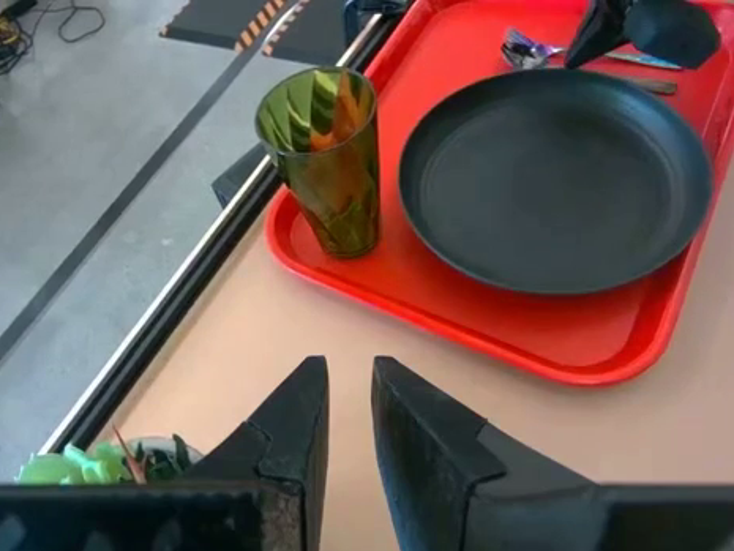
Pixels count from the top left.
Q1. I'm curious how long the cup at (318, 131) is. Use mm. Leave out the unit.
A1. 152

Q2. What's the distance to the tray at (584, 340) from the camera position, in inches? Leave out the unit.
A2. 15.8

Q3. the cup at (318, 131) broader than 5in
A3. no

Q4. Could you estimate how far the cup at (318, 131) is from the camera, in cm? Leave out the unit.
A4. 43.7

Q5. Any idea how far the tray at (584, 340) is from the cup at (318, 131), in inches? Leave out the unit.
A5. 10.8

